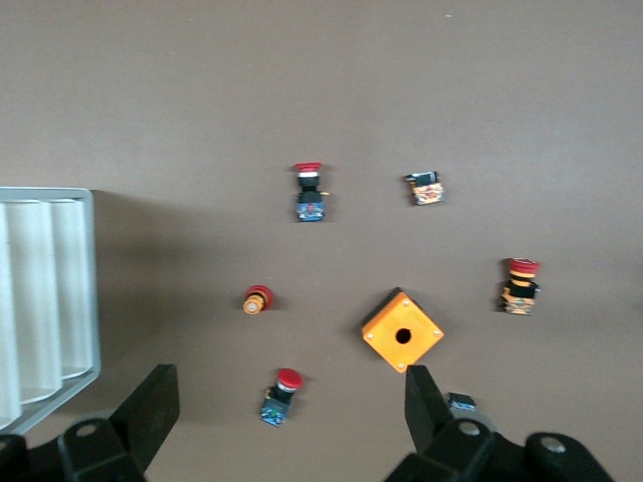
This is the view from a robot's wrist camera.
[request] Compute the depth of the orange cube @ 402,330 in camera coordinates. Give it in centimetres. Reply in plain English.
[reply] Relative to the camera, the orange cube @ 402,330 sits at a depth of 51.1 cm.
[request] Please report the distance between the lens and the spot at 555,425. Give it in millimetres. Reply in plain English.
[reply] Relative to the camera, the spot at 555,425 sits at a depth of 576 mm.
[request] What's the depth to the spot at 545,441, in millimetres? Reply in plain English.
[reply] Looking through the camera, the spot at 545,441 is about 99 mm away.
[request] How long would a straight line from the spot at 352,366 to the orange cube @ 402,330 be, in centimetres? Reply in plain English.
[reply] In the real scene, the spot at 352,366 and the orange cube @ 402,330 are separated by 11.0 cm, point to point.
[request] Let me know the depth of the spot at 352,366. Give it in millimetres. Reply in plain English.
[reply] The range from the camera to the spot at 352,366 is 574 mm.
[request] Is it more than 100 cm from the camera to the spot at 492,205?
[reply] nope
